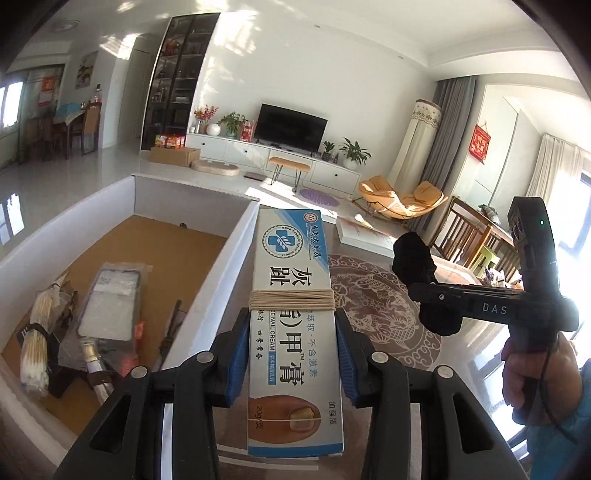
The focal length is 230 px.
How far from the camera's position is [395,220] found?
2.510 metres

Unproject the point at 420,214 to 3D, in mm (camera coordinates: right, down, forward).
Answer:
(1348, -429, 2049)

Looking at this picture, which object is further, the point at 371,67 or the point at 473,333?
the point at 371,67

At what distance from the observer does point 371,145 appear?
104.25 inches

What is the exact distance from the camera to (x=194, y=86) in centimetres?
218.9

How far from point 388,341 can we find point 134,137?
4638mm

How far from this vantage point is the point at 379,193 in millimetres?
1964

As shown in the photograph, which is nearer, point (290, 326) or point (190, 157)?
point (290, 326)

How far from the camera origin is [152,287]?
304 millimetres

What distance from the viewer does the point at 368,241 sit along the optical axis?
0.600 meters

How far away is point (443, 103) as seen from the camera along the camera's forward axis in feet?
6.462

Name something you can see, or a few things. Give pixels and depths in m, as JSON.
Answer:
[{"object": "nail cream box", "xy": [294, 357], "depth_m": 0.096}]

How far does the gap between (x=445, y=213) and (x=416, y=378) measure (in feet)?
9.109

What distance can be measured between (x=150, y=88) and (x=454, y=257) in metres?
4.541

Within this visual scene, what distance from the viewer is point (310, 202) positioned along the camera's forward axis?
7.794 feet

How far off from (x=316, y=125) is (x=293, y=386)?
3027 millimetres

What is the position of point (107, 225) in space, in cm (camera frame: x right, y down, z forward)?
(-36.5, -6.1, 34.7)

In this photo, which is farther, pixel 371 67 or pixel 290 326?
pixel 371 67
